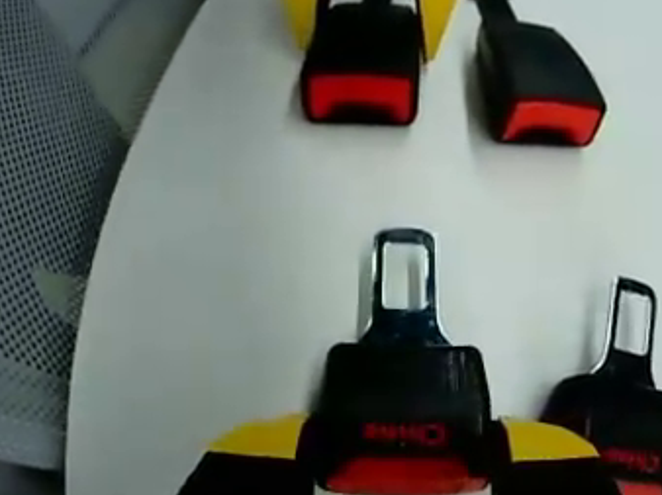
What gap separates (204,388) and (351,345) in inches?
2.39

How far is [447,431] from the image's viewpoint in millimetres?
104

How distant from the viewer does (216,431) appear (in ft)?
0.453

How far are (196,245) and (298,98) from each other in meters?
0.089

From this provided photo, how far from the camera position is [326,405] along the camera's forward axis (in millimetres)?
117

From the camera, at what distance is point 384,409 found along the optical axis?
111 millimetres

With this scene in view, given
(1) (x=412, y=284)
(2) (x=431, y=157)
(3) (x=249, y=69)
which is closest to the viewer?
(1) (x=412, y=284)

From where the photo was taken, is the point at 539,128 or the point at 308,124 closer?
the point at 539,128

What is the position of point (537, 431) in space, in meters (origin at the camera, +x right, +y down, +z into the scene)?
(0.051, 0.048, 0.090)

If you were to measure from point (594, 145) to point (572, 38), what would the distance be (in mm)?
98

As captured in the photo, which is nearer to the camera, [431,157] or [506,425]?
[506,425]

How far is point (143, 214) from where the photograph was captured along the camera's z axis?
178 millimetres

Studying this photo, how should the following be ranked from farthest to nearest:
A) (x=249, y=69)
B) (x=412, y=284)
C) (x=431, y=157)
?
(x=249, y=69) > (x=431, y=157) > (x=412, y=284)

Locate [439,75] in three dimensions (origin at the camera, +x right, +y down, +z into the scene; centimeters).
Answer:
(5.6, -9.2, 20.2)

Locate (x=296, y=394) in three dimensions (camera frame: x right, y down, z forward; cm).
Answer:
(-1.3, 5.2, 14.2)

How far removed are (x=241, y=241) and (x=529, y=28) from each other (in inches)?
7.04

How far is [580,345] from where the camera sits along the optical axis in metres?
0.139

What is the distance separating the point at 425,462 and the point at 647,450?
0.074 meters

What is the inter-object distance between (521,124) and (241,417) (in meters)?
0.165

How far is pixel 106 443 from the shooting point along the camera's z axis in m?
0.137

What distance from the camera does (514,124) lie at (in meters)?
0.163

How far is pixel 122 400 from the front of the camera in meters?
0.144

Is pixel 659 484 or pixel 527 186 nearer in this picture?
pixel 659 484
